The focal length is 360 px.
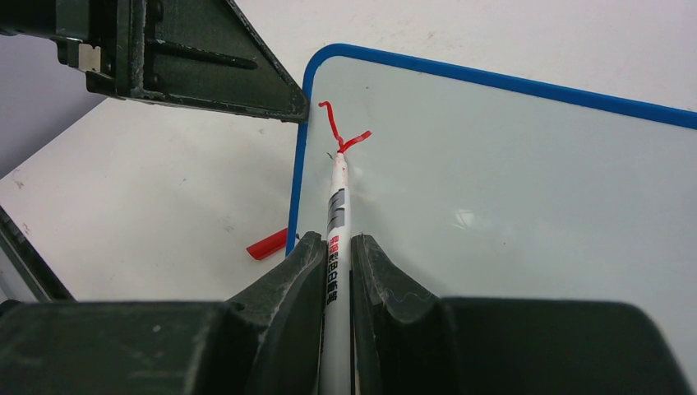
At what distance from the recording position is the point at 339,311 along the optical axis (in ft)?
0.361

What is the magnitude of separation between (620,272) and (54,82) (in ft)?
1.919

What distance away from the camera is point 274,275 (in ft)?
0.312

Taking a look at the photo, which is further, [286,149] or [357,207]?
[286,149]

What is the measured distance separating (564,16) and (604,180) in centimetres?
39.0

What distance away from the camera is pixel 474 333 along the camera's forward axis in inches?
1.19

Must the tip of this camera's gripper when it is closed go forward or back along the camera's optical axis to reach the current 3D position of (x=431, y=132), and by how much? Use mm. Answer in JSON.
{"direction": "forward", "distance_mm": 27}

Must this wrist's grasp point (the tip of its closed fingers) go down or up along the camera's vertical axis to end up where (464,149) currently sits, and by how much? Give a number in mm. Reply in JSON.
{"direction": "up", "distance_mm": 41}

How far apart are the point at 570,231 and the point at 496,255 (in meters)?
0.037

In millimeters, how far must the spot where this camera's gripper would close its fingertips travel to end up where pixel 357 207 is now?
59

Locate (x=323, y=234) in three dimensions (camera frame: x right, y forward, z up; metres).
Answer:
(-0.014, 0.218, -0.023)

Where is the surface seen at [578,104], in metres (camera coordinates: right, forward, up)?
(0.095, 0.145, 0.038)

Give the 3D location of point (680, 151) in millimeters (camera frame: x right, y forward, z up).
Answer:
(129, 136, 18)

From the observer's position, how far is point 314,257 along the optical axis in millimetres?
111

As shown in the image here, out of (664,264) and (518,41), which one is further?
(518,41)

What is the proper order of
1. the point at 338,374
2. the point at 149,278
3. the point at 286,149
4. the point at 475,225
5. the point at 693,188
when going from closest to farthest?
the point at 338,374 → the point at 693,188 → the point at 475,225 → the point at 149,278 → the point at 286,149

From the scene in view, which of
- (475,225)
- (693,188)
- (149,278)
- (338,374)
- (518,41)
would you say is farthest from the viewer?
(518,41)

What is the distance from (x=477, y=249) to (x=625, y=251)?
0.064 m

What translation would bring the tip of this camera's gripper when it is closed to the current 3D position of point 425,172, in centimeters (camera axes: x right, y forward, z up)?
(4.5, 3.9, 3.1)

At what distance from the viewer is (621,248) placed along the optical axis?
6.30 inches

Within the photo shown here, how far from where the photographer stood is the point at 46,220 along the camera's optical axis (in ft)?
1.262

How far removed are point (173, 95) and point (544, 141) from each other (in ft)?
0.543

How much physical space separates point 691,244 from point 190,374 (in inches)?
7.74

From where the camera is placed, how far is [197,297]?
318 millimetres

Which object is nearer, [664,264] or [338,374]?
[338,374]

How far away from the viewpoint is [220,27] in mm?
161

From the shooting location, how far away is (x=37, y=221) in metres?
0.386
